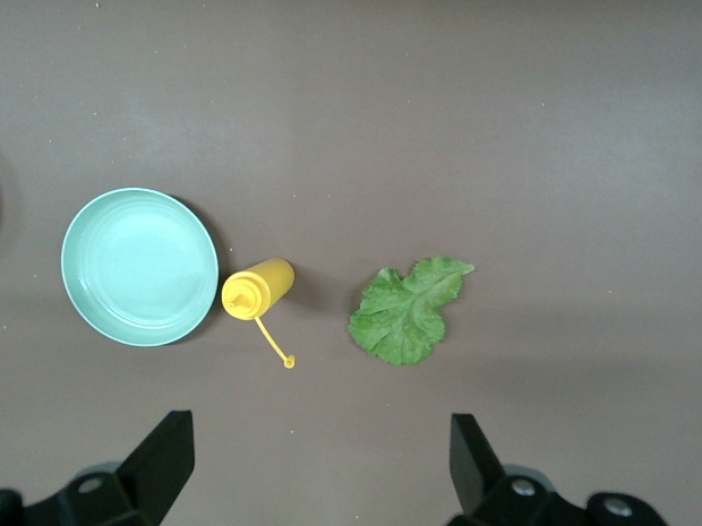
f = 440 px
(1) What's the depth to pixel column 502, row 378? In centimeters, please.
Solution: 56.1
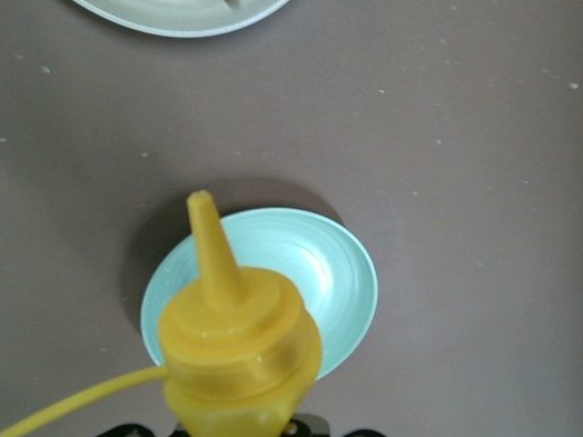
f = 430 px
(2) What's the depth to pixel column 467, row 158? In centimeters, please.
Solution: 36.8
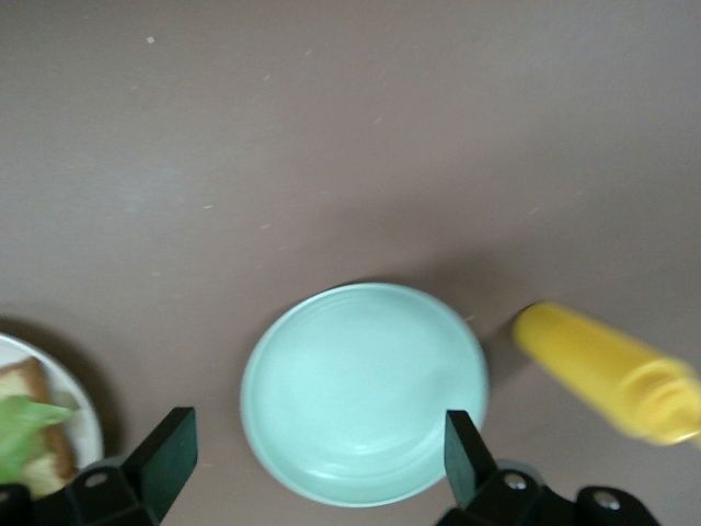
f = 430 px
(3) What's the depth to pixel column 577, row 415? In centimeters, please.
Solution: 39.6
